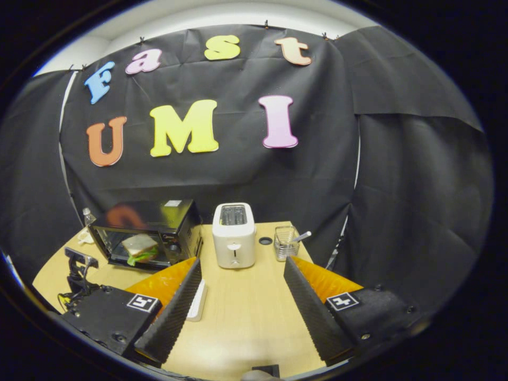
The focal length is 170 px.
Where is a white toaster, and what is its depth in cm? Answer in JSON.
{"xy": [232, 218], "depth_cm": 50.3}
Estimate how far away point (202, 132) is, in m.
0.74
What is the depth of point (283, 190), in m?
0.81
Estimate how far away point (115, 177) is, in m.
0.79
